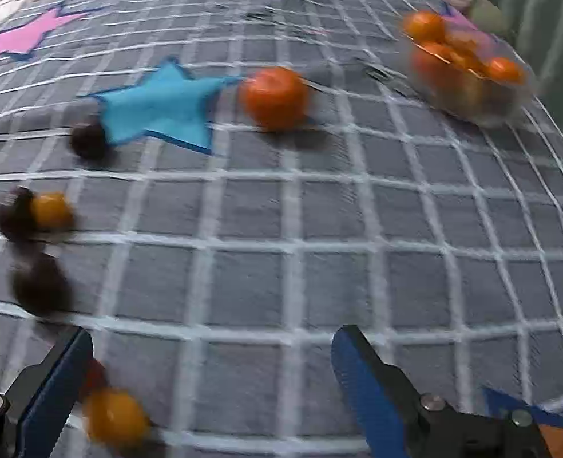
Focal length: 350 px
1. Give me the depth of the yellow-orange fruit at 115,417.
Approx. 0.095 meters.
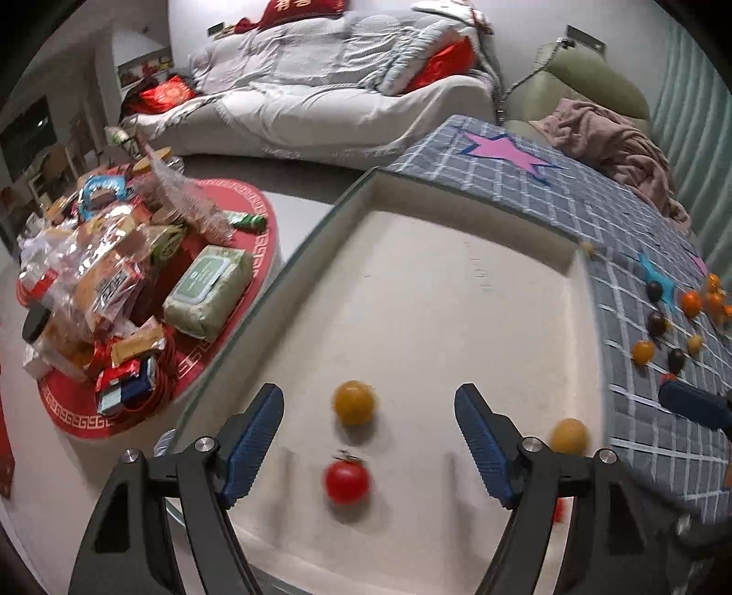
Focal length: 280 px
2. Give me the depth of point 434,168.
Approx. 0.319 meters.
